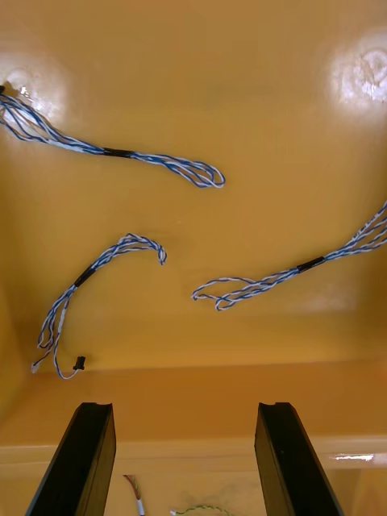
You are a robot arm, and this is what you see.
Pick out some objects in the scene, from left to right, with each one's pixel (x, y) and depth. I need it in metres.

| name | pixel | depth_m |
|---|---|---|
| blue white twisted cable | [22, 120] | 0.195 |
| blue white twisted cable | [48, 339] | 0.251 |
| green yellow wire | [199, 507] | 0.326 |
| blue white twisted cable | [372, 235] | 0.222 |

